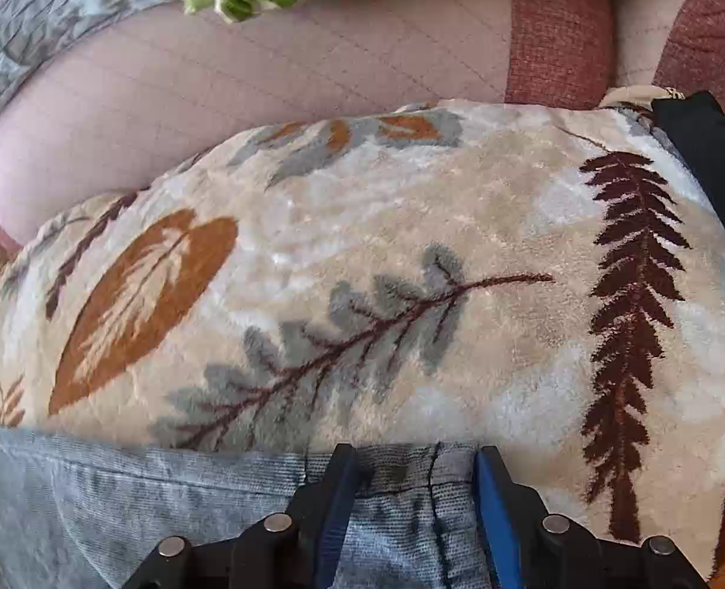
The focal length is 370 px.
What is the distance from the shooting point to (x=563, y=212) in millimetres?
165

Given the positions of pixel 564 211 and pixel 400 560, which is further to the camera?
pixel 564 211

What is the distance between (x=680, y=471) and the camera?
9.0 cm

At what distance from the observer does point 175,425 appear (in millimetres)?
147

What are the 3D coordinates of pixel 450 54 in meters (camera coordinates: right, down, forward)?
(0.054, -0.175, 0.214)

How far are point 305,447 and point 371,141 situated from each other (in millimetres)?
187

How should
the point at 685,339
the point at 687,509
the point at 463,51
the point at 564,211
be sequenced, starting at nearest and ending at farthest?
the point at 687,509
the point at 685,339
the point at 564,211
the point at 463,51

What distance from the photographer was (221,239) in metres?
0.201

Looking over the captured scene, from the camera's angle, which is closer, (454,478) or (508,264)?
(454,478)

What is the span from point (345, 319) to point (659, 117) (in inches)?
10.18

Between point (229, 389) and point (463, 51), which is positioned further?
point (463, 51)

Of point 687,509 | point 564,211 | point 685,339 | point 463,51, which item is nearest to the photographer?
point 687,509

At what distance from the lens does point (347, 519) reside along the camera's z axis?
0.089 m

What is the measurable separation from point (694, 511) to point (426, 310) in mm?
146

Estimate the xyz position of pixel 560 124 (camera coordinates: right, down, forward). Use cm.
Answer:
(13.2, -12.8, 21.2)

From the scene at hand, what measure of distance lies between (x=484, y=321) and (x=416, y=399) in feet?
0.135

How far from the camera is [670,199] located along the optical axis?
155mm

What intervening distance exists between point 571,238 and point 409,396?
0.110 m

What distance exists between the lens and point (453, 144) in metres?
0.210

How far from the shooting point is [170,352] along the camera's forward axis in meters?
0.168

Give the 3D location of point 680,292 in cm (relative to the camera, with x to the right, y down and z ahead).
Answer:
(15.2, -0.9, 12.8)

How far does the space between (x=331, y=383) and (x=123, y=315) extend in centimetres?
14.9

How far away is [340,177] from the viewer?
0.208 meters
